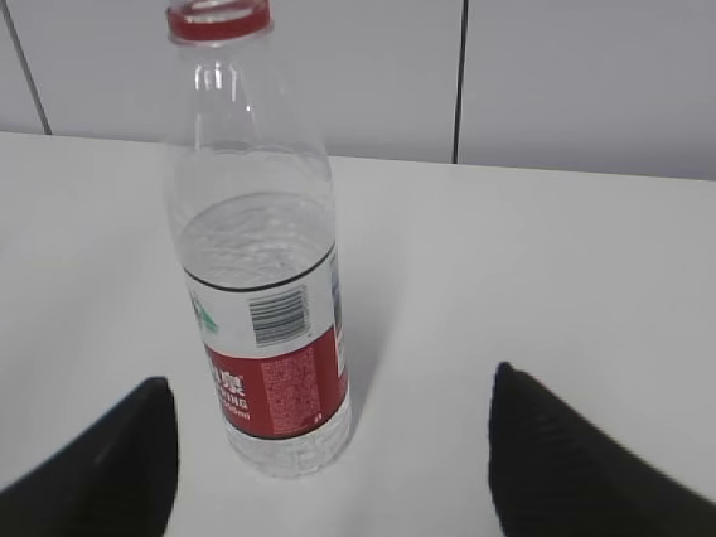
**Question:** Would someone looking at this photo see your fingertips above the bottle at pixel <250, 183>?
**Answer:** no

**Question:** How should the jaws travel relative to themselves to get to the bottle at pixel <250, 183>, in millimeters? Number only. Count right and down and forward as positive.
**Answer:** -26, -17, 105

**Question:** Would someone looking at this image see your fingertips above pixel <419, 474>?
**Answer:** yes

